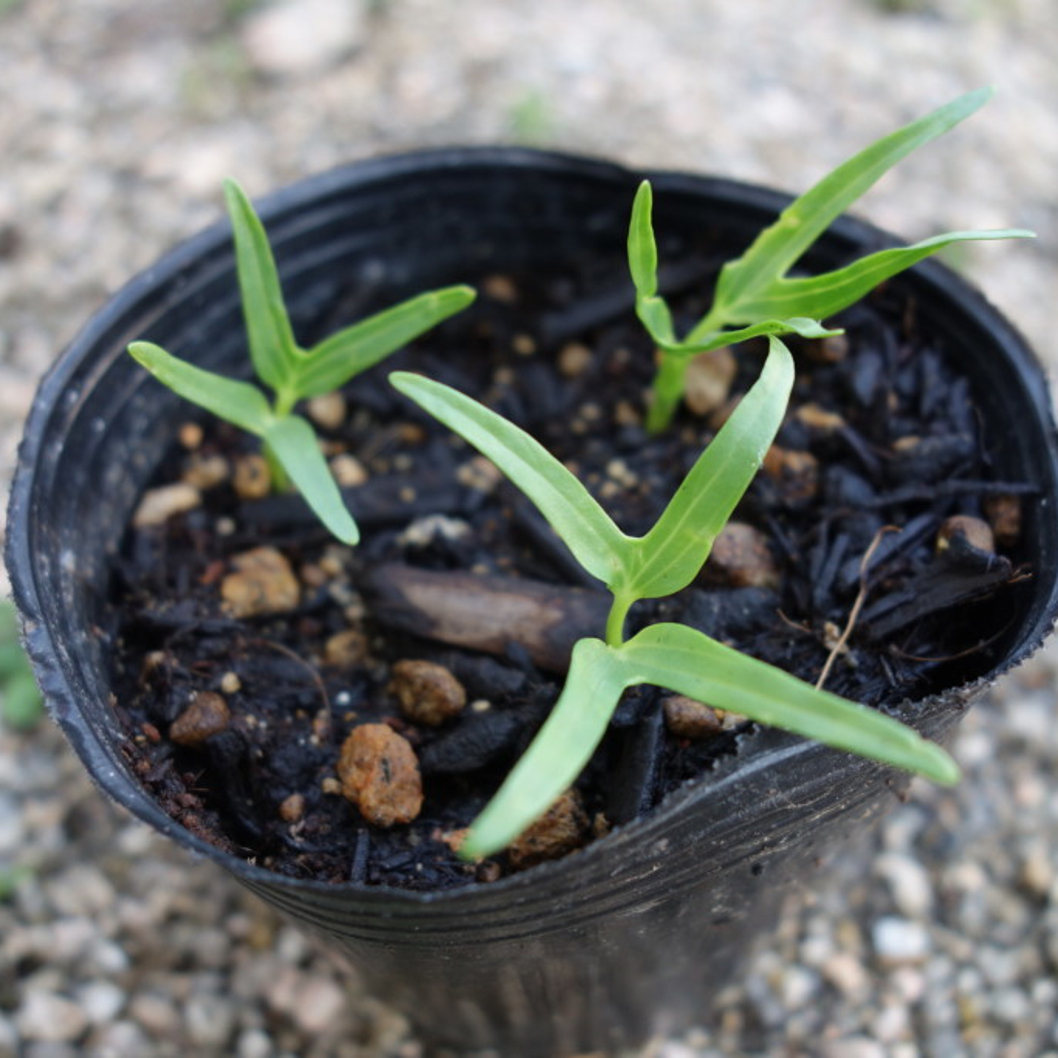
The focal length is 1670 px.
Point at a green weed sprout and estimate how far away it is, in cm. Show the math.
Pixel: (657, 580)
Opposite edges: (414, 375), (947, 784)
Apparent span = √((947 - 414)² + (784 - 375)²) = 672 px
True span ≈ 5.1 cm
Depth = focal length · true span / apparent span = 1670 · 5.1 / 672 = 12.7 cm
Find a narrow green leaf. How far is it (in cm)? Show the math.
Pixel: (779, 700)
Opposite edges: (629, 640), (956, 770)
Apparent span = √((956 - 629)² + (770 - 640)²) = 352 px
True span ≈ 2.5 cm
Depth = focal length · true span / apparent span = 1670 · 2.5 / 352 = 11.9 cm
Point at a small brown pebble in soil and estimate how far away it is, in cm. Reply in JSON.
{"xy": [381, 775], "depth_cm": 14.4}
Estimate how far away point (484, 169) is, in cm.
17.2
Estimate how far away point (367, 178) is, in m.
0.17
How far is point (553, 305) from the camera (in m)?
0.18
